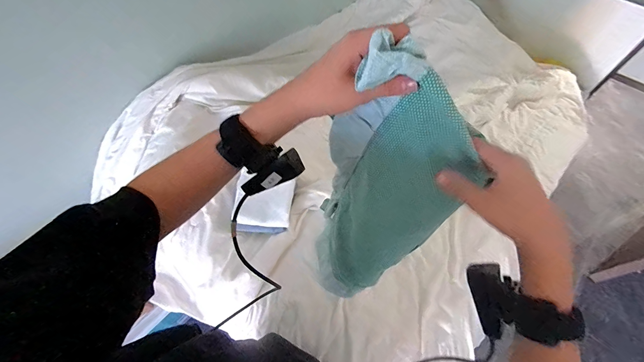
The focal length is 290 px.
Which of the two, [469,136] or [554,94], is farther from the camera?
[554,94]

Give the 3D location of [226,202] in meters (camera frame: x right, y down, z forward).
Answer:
(-0.280, 0.063, 0.847)

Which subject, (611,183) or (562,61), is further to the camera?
(611,183)

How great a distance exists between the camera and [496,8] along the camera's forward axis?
1.415m

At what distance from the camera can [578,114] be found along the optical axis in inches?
48.05

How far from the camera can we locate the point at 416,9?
1.296 metres

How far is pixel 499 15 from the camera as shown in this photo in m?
1.458

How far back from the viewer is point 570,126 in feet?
3.543

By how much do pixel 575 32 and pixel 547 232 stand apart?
164.2 cm

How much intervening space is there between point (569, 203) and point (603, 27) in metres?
0.957

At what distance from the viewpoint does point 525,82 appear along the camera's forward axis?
121.6 centimetres

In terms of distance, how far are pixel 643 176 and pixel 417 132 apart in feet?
7.164

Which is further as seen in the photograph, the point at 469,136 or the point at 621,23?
the point at 621,23

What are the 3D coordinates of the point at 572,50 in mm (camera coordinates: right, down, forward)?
(1179, -614, 1362)

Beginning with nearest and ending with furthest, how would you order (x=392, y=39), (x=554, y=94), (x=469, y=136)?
(x=392, y=39) → (x=469, y=136) → (x=554, y=94)

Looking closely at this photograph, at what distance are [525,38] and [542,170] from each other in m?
0.781

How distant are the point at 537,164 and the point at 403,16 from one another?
0.831 meters

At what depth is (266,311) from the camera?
0.787 meters

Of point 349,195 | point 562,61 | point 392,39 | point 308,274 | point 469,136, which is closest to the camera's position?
point 392,39

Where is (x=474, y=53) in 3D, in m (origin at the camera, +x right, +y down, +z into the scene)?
(0.666, -0.557, 1.271)

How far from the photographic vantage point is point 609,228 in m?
1.660

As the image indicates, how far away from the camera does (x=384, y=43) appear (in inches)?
8.47

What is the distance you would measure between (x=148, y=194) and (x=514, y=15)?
1.812m
